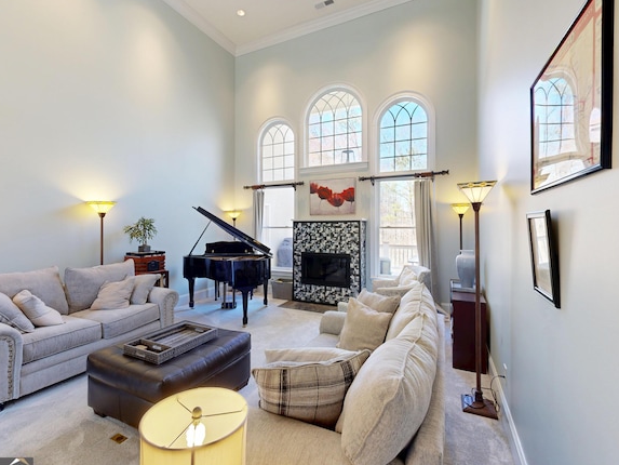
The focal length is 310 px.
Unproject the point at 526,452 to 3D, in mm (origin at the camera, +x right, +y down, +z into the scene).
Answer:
(1197, 1211, 1771)

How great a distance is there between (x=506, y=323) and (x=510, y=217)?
82cm

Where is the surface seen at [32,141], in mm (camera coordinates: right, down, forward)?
(-3476, -1152, 3729)

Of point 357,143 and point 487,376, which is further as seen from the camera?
point 357,143

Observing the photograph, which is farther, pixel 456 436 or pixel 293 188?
pixel 293 188

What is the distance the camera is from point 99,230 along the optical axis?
4493 millimetres

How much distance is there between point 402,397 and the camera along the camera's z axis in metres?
1.03

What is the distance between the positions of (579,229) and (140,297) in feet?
13.4

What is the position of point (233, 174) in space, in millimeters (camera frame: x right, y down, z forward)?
(-1816, -1393, 7249)

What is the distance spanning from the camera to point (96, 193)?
14.6 feet

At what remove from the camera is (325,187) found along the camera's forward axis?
6260 mm

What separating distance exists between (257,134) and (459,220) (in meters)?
4.62

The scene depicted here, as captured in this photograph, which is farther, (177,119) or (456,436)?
(177,119)

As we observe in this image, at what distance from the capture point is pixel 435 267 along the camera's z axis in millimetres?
5356

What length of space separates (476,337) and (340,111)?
199 inches

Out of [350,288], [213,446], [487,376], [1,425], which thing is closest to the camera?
[213,446]

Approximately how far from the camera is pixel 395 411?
3.33 feet

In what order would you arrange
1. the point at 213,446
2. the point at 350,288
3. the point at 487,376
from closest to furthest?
the point at 213,446 → the point at 487,376 → the point at 350,288

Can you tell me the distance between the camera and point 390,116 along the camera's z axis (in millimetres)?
5868

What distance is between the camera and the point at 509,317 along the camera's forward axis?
7.60 feet

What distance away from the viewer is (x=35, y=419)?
2.32 metres

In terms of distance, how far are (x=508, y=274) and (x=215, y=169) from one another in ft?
19.3

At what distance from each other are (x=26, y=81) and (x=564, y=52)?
5261mm
